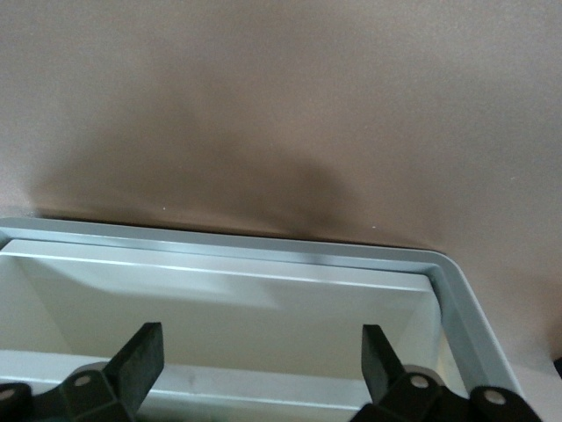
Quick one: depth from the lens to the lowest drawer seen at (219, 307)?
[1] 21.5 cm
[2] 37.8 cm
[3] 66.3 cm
[1] 21.5 cm
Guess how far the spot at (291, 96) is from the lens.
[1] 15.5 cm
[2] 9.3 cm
[1] 15.5 cm
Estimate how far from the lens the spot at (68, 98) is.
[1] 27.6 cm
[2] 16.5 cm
[2] 16.5 cm
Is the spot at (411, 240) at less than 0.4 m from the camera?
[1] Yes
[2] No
[1] Yes
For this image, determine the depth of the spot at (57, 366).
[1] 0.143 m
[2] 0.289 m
[1] 0.143 m
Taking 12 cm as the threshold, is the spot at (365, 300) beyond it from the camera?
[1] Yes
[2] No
[1] Yes
